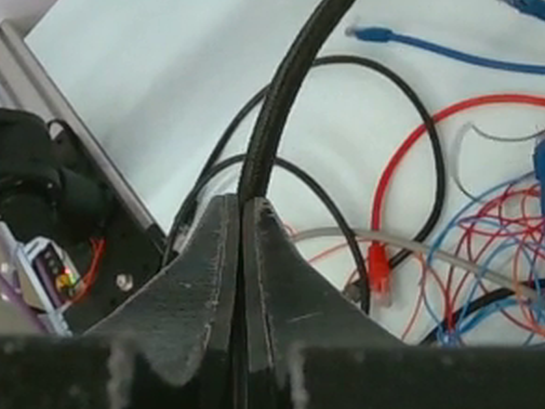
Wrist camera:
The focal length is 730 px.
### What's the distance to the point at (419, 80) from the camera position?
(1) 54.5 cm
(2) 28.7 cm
(1)

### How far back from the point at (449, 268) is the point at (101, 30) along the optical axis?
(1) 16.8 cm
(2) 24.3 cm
(2)

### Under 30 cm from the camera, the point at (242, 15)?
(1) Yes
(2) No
(2)

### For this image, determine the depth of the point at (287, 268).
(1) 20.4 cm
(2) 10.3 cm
(2)

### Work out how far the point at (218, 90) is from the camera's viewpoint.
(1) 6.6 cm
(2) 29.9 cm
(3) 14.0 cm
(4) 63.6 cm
(4)

